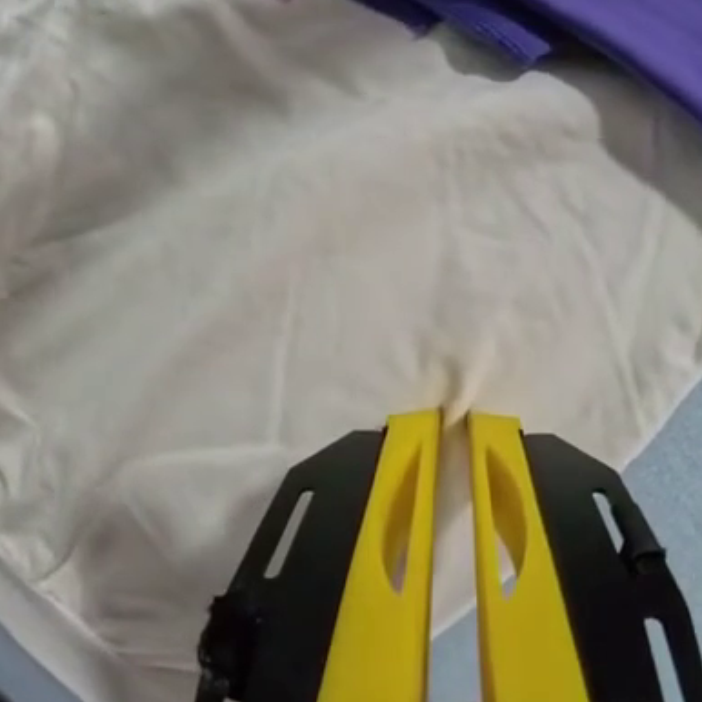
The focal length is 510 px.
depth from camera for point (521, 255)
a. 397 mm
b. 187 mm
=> b
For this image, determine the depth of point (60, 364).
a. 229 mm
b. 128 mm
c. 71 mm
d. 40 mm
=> a
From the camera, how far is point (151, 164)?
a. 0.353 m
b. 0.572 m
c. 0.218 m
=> c
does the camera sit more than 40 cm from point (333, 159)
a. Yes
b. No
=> b
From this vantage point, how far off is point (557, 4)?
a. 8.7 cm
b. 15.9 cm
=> b
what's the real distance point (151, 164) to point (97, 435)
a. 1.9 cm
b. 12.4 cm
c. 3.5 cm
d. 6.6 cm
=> b
